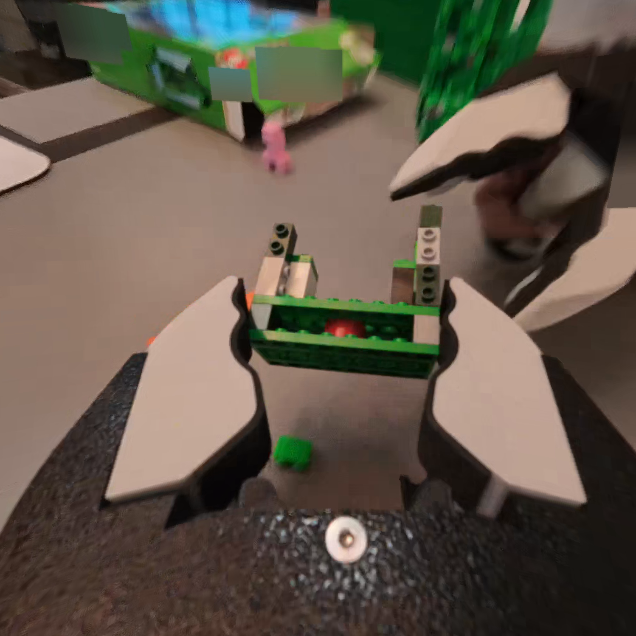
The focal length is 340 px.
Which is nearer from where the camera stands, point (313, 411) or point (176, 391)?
point (176, 391)

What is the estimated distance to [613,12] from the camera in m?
2.35

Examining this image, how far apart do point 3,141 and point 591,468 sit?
0.51m

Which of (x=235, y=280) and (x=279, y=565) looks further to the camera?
(x=235, y=280)

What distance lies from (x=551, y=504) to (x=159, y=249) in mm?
271

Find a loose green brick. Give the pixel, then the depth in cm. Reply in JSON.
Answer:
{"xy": [293, 452], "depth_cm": 16.0}

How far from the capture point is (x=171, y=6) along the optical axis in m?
0.45

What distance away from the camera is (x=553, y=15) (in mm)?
2284

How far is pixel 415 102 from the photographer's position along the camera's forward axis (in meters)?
0.46

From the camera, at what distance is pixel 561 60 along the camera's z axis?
144 millimetres

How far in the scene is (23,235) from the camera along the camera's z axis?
0.27 meters

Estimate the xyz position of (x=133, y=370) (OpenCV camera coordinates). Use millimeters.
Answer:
(-44, 12, 87)

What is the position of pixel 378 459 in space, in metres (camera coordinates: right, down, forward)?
(0.030, 0.068, 0.167)

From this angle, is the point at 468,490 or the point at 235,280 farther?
the point at 235,280

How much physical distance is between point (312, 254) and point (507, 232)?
137 mm

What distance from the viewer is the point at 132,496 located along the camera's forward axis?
0.06 m

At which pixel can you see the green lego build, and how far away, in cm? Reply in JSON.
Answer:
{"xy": [345, 317], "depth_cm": 11.9}

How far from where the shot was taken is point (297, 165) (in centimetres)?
34.5

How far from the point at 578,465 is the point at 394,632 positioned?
4.4 centimetres
